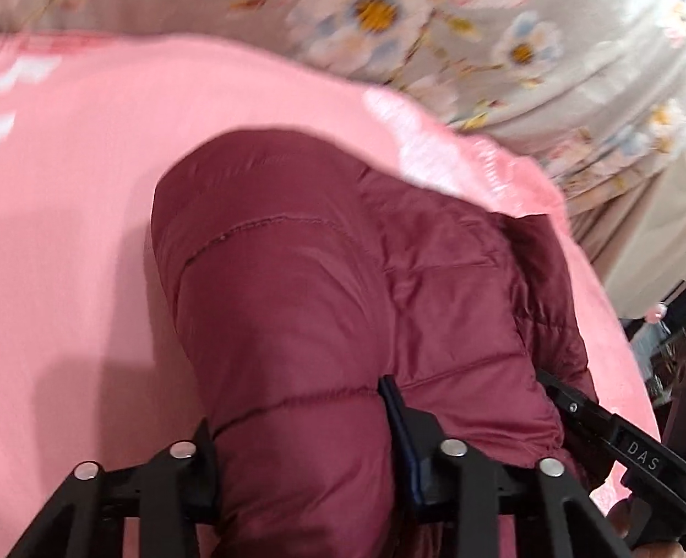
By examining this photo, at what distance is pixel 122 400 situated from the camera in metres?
0.14

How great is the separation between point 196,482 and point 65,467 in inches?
4.40

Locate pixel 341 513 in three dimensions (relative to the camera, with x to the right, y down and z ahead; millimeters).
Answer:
(1, 57, 68)

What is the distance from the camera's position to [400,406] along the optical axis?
0.318ft

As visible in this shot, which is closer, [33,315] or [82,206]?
[33,315]

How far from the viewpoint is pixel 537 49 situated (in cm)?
46.0

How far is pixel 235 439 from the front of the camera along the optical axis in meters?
0.08

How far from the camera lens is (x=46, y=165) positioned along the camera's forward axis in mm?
198

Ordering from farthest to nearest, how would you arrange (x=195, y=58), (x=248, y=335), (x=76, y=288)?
(x=195, y=58)
(x=76, y=288)
(x=248, y=335)

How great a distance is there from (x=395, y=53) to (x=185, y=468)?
24.22 inches

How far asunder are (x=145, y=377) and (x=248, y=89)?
353mm

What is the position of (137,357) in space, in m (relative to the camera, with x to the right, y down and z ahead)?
(-0.113, 0.043, 0.158)

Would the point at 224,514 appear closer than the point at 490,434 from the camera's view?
Yes

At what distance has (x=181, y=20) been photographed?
0.34 metres

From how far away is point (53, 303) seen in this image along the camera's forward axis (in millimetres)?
149

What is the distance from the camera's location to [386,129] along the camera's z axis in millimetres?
484

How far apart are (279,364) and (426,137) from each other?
557mm

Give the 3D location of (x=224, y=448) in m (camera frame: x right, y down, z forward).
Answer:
(-0.031, 0.046, 0.079)

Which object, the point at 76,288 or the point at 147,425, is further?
the point at 76,288

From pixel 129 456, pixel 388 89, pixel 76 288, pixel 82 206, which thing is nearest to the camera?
pixel 129 456

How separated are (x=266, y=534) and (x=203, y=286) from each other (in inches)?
3.17

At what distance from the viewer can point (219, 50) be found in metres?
0.38

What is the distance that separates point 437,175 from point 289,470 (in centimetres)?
46.0
